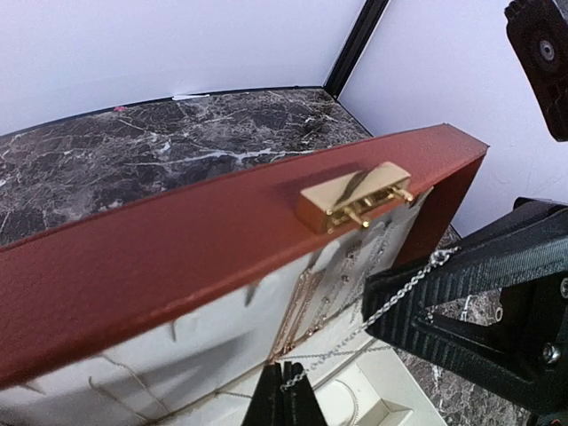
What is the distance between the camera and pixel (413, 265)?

~8.5 centimetres

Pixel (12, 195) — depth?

~25.2 centimetres

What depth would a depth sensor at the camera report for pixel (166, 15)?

~33.9 centimetres

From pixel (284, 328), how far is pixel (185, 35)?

~42.5 centimetres

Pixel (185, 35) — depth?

~38.3 centimetres

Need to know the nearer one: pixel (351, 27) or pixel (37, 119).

pixel (37, 119)

